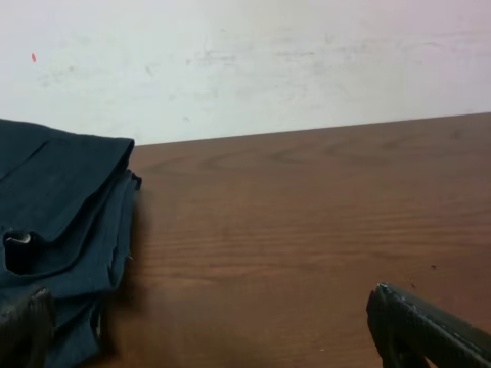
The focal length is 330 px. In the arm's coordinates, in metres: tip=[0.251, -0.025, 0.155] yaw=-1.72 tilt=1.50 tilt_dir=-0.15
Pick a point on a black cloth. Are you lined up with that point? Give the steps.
Black cloth: pixel (8, 192)
Going straight down, the gripper lands: below the image
Gap right in the image ~ -0.173 m
Gap up in the image ~ 0.171 m
Image right, in the arm's axes = (cos(yaw), sin(yaw)) = (cos(-1.72), sin(-1.72)) = (-0.149, -0.989)
Image up, in the arm's axes = (-sin(yaw), cos(yaw)) = (0.989, -0.149)
Move = gap right * image right + gap up * image up = -0.173 * (-0.149, -0.989) + 0.171 * (0.989, -0.149) = (0.195, 0.146) m
Target = tip + move = (0.251, -0.025) + (0.195, 0.146) = (0.446, 0.121) m
Length of the move = sqrt(0.195**2 + 0.146**2) = 0.244 m
Lined up (within 0.02 m)? 0.244 >= 0.02, so no
